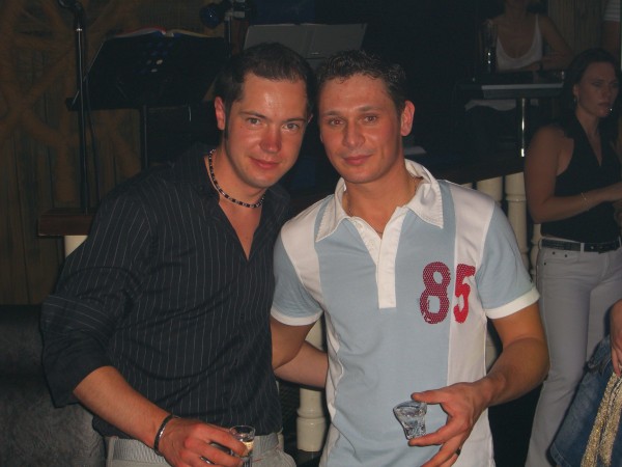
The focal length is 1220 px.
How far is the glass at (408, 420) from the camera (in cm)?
195.0
